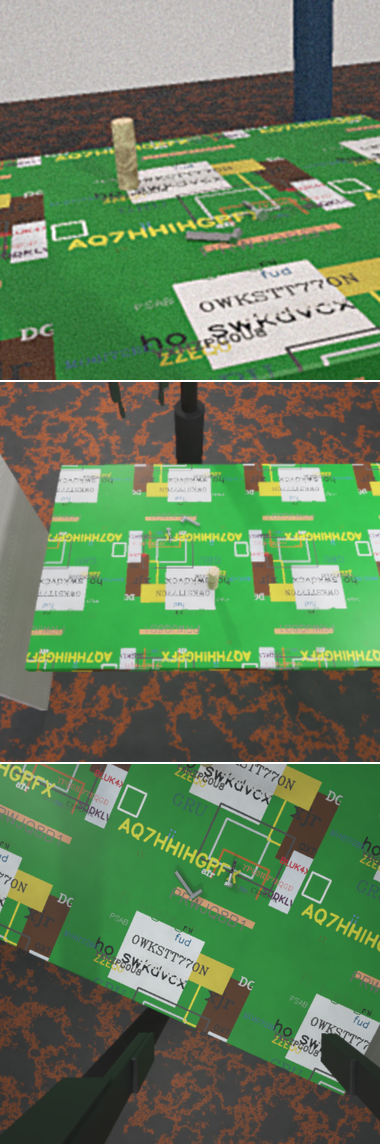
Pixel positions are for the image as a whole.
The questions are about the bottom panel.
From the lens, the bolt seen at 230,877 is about 0.363 meters away.
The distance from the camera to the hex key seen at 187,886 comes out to 0.370 meters.
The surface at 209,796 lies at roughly 0.367 meters from the camera.
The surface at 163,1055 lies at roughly 1.048 meters from the camera.
